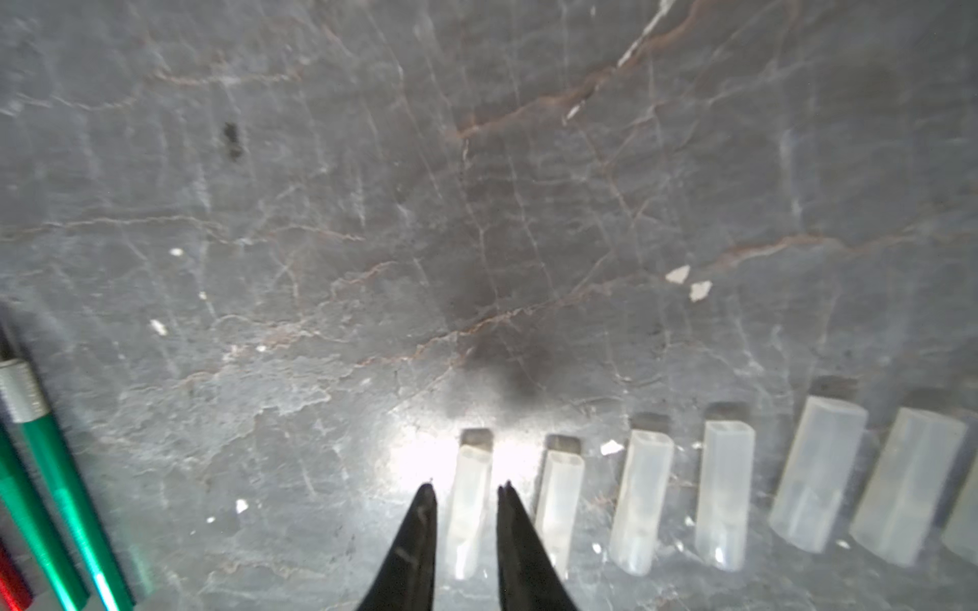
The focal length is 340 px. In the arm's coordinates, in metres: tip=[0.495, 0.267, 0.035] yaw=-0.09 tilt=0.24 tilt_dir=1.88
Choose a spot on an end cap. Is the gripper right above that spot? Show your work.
End cap: at (471, 508)
Where the gripper would land: (478, 453)
Error right in the picture ≈ -0.002 m
Error up in the picture ≈ -0.021 m
Picture right, in the arm's axes = (cos(yaw), sin(yaw)) = (cos(-0.09), sin(-0.09)) = (0.996, -0.090)
Picture up, in the arm's axes = (-sin(yaw), cos(yaw)) = (0.090, 0.996)
Move = error right × picture right + error up × picture up = -0.002 × (0.996, -0.090) + (-0.021) × (0.090, 0.996) = (-0.004, -0.021) m
New position = tip + move = (0.495, 0.267) + (-0.004, -0.021) = (0.491, 0.246) m
Distance to move = √((-0.004)² + (-0.021)²) = 0.021 m
Lined up (within 0.02 m)? 0.021 ≥ 0.02, so no
